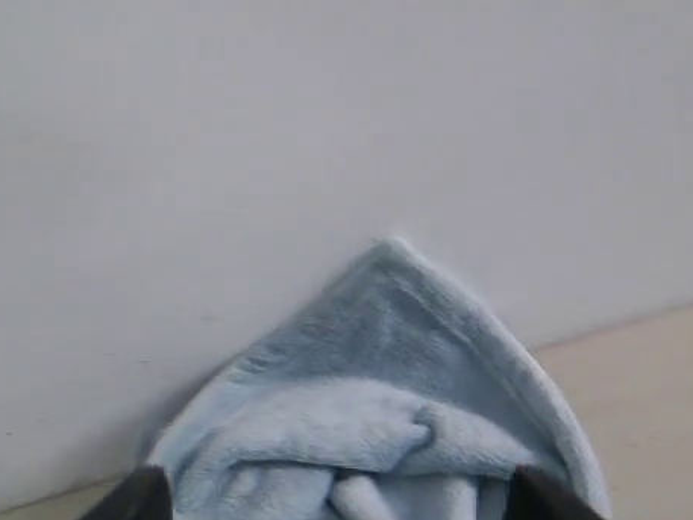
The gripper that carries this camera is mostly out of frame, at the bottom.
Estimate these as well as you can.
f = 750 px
Question: fingers to the towel at x=361, y=396 how far
Roughly is fine. Write numbers in words.
Answer: thirty-two centimetres

